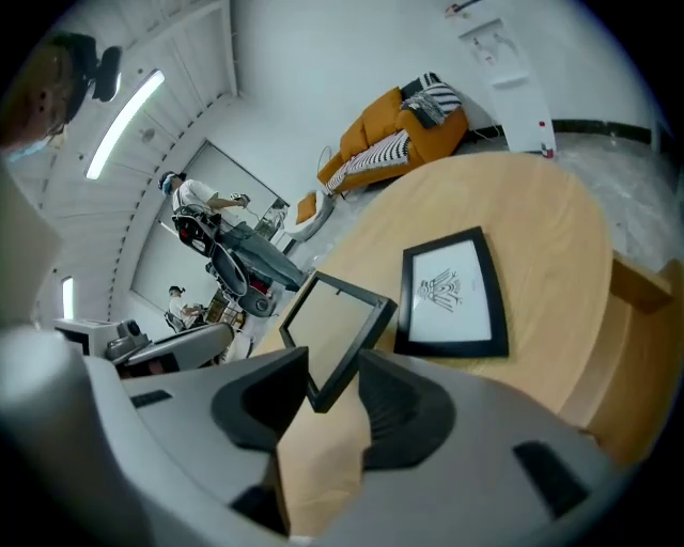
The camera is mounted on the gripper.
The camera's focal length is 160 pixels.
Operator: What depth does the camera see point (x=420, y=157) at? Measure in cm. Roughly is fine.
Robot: 79 cm
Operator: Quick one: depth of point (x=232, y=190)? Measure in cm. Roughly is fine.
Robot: 248 cm
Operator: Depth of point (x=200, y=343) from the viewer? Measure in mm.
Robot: 122 mm
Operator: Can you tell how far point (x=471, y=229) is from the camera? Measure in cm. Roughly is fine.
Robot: 16 cm
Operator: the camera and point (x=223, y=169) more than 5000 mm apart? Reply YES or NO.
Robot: NO
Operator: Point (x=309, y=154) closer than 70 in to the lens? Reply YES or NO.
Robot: NO
